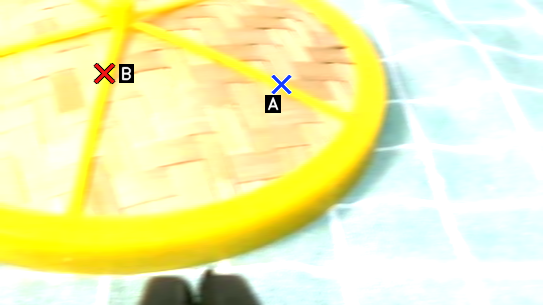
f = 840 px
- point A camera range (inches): 15.4
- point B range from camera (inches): 15.1
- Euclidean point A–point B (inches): 3.2
